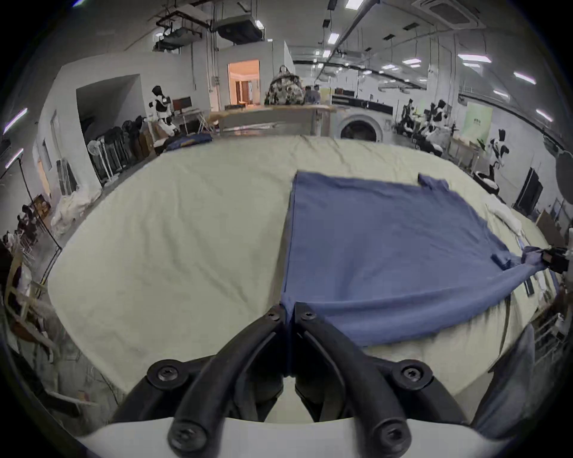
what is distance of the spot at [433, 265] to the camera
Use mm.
Roughly 199 mm.

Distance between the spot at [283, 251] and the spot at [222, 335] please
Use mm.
Roughly 158 mm.

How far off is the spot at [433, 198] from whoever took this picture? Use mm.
Roughly 361 mm.

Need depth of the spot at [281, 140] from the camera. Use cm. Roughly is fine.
Roughly 77 cm.

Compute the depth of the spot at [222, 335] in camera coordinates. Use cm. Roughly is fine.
Roughly 17 cm.

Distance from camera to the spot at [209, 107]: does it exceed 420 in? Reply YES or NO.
NO.

